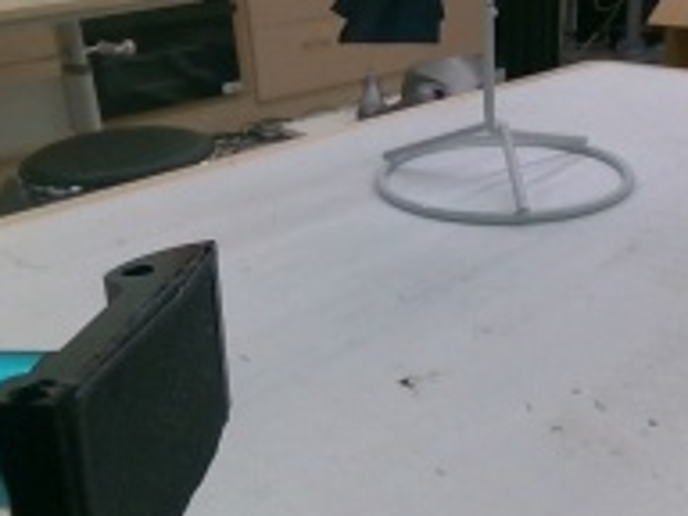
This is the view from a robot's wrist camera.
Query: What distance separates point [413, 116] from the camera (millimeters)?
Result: I'd say 545 mm.
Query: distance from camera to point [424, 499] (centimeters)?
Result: About 19.5 cm from the camera.
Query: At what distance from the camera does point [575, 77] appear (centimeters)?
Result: Approximately 63.8 cm.
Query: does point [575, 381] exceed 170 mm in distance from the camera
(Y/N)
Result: Y.
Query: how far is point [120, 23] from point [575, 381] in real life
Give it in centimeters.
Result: Approximately 263.0 cm.
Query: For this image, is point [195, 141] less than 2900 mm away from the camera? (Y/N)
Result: Y.
